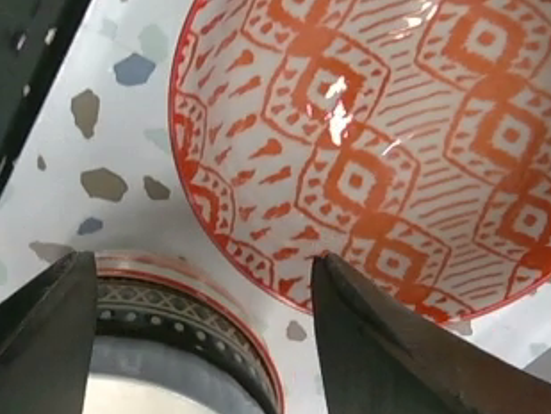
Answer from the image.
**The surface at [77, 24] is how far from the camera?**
approx. 9.6 inches

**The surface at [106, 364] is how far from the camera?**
approx. 7.4 inches

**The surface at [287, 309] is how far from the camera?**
approx. 11.9 inches

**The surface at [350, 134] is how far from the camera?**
approx. 8.7 inches

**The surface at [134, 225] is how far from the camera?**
approx. 11.2 inches

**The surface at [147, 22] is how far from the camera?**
approx. 9.7 inches

